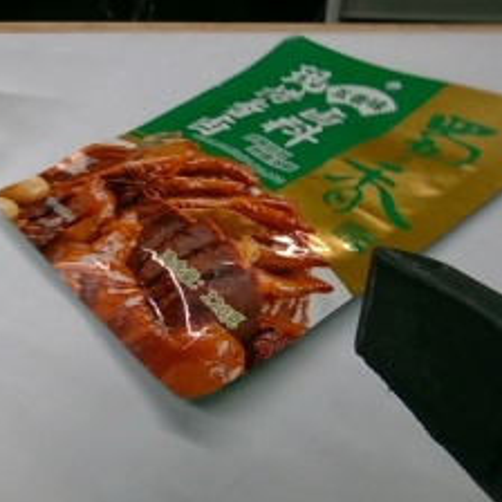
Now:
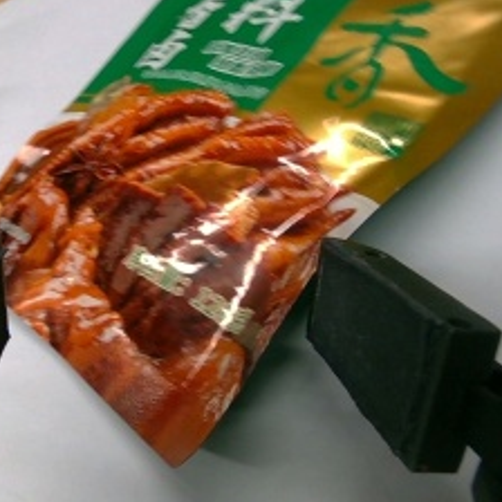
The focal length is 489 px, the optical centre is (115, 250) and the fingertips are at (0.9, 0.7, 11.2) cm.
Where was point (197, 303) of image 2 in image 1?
[206, 299]
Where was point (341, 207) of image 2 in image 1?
[321, 277]
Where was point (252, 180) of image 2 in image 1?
[262, 234]
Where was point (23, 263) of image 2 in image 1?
[65, 235]
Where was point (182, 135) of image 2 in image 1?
[217, 187]
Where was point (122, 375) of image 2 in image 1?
[137, 330]
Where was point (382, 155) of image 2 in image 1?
[350, 249]
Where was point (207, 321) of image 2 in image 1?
[209, 312]
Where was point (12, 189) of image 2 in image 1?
[62, 178]
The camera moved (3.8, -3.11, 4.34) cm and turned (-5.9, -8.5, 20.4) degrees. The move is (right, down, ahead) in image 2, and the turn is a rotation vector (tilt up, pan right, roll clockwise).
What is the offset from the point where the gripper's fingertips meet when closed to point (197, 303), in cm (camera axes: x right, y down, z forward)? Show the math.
Same point in image 1: (206, 299)
Lens distortion: small
With the camera's turn undone = (206, 299) rotated by (5.9, 8.5, -20.4) degrees = (285, 201)
Parallax in y = 201 - 303 = -102 px
Pixels from centre = 201 - 250 = -49 px
Depth = (focal length * move down - pixels from centre * move ahead) / parallax = (489 * (-3.11) - (-49) * 4.34) / (-102) = (-1520.79 - (-212.66)) / (-102) = -1308.13 / (-102) = 12.8 cm
Right of the camera = (x - centre x) * depth / focal length = (197 - 115) * 12.8 / 489 = 2.1 cm
Down from the camera = (y - centre y) * depth / focal length = (303 - 250) * 12.8 / 489 = 1.4 cm
Offset = (right, down, depth) - fingertips = (2.1, 1.4, 12.8) - (0.9, 0.7, 11.2) = (1.2, 0.7, 1.6) cm
Would the fingertips close on that exact spot? maybe
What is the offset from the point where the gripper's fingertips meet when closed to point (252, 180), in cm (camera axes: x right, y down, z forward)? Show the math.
Same point in image 1: (262, 234)
Lens distortion: small
With the camera's turn undone = (262, 234) rotated by (5.9, 8.5, -20.4) degrees = (321, 114)
Parallax in x = 321 - 252 = 69 px
Pixels from centre = 321 - 115 = 206 px
Depth = (focal length * move right - pixels from centre * move ahead) / parallax = (489 * 3.8 - 206 * 4.34) / 69 = (1858.2 - 894.04) / 69 = 964.16 / 69 = 14.0 cm
Right of the camera = (x - centre x) * depth / focal length = (252 - 115) * 14.0 / 489 = 3.9 cm
Down from the camera = (y - centre y) * depth / focal length = (180 - 250) * 14.0 / 489 = -2.0 cm
Offset = (right, down, depth) - fingertips = (3.9, -2.0, 14.0) - (0.9, 0.7, 11.2) = (3.0, -2.7, 2.8) cm
Would the fingertips close on that exact spot? no
